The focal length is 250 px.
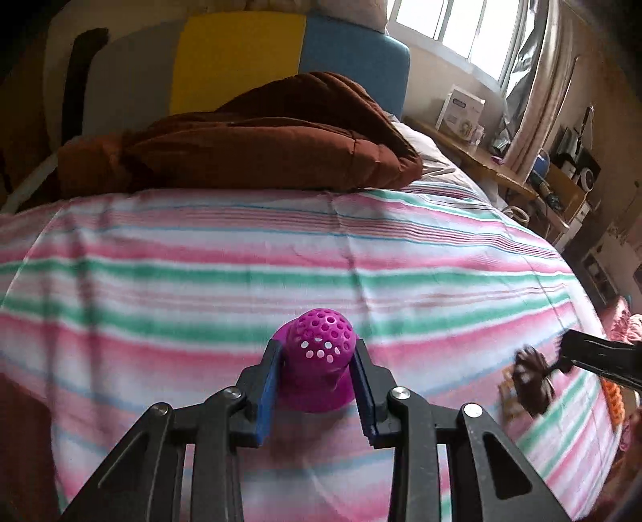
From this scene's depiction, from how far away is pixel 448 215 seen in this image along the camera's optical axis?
31.3cm

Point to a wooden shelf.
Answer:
[481, 160]

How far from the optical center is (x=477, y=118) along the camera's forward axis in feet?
2.30

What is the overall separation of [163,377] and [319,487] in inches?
4.08

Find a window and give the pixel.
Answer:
[458,28]

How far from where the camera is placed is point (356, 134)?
278 millimetres

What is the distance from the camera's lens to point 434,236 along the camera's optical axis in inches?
10.37

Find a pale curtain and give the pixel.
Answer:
(543,100)

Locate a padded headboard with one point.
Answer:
(240, 60)

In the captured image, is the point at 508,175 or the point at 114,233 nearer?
the point at 114,233

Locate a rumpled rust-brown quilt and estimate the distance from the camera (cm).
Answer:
[249, 148], 21.7 cm

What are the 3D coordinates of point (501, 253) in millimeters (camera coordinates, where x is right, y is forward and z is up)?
(269, 284, 40)

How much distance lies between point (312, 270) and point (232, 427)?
14.0 cm

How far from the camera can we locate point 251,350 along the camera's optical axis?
0.456 feet

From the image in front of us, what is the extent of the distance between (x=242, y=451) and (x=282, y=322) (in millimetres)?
83

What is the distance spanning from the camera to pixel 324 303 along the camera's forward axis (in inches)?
6.81

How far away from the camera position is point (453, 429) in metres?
0.06

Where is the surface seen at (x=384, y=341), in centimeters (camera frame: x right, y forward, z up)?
(4.7, 16.2, -4.2)

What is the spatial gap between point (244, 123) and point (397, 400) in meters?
0.30

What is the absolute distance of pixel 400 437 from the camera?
61 mm

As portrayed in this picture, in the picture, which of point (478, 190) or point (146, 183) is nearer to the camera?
point (146, 183)

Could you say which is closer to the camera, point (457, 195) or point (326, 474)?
point (326, 474)

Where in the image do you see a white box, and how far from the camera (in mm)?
(460,110), 705 mm
